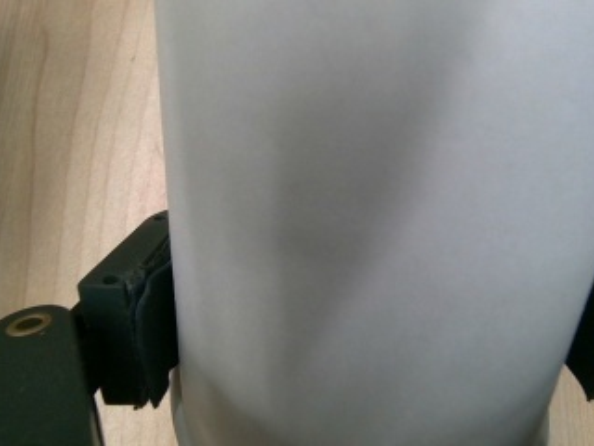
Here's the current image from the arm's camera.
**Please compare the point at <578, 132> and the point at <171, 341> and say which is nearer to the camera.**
The point at <578, 132>

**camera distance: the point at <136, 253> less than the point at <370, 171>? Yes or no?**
No

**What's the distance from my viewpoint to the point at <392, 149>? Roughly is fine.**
About 0.05 m

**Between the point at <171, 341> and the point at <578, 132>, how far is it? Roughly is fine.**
About 0.07 m

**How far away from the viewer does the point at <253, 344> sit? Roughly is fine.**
About 0.06 m

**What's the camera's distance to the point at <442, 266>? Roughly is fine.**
About 0.05 m

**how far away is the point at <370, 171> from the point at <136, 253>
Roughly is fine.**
About 0.05 m

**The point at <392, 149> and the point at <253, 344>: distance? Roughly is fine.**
About 0.04 m

